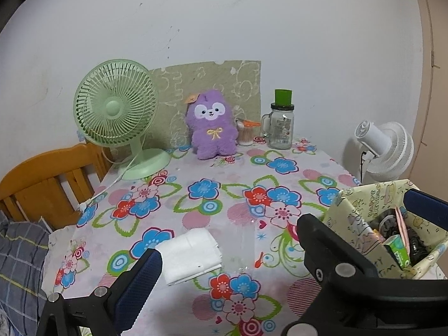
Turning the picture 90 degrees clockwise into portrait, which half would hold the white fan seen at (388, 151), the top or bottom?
Bottom

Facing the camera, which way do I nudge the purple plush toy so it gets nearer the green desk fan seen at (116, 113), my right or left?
Right

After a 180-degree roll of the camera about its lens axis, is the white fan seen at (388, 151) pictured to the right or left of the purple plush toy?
Left

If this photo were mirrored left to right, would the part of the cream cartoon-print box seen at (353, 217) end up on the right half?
No

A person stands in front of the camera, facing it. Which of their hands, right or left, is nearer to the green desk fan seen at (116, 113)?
Right

